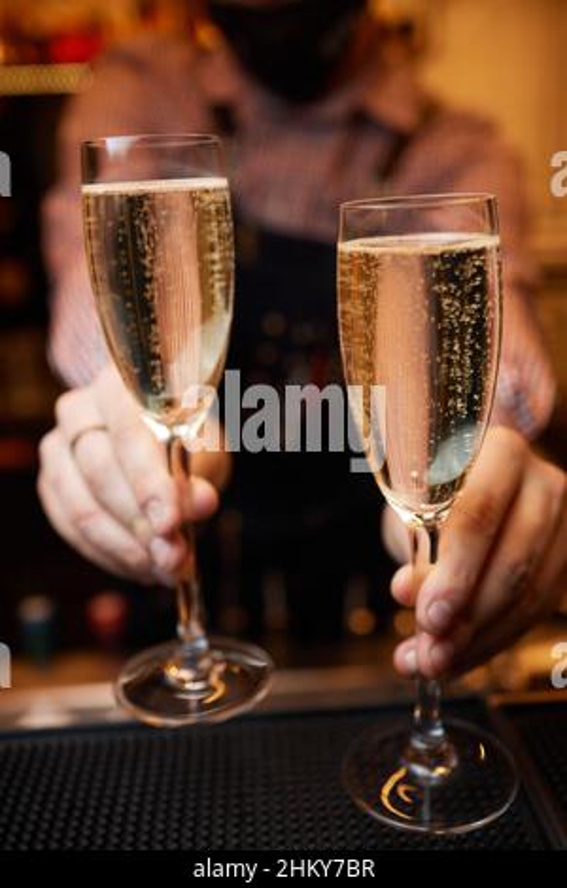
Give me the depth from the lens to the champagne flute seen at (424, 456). The distance between the lens and the champagne flute seen at (424, 456) is 0.478 metres.
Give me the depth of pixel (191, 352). The distance between the lens and pixel (191, 352) is 0.526 metres.
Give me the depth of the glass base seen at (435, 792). The distance between the lens and the glass base seen at (435, 792) is 0.491 metres.
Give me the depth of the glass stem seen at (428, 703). The distance between the lens and the glass stem seen at (428, 703) is 0.508 metres.
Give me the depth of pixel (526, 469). The distance between the lens and pixel (526, 469) is 0.531 metres.
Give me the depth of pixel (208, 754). The distance between the lens and pixel (208, 754) is 0.511 metres.
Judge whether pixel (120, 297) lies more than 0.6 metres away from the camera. no
